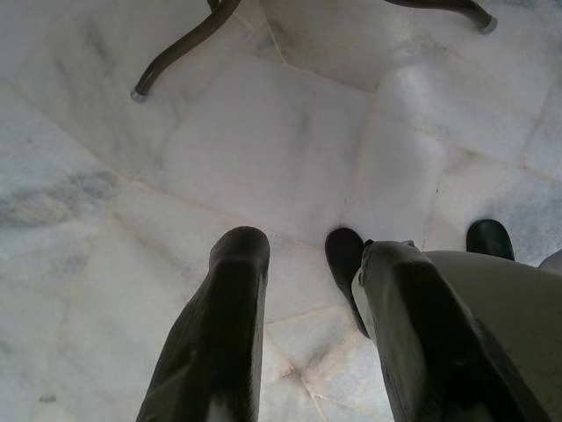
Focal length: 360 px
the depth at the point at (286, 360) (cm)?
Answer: 63.6 cm
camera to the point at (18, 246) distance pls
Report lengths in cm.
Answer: 68.1 cm
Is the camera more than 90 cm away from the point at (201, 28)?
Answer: no
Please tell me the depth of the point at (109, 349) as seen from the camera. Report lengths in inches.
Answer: 26.3 in
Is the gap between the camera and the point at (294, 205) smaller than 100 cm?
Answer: yes
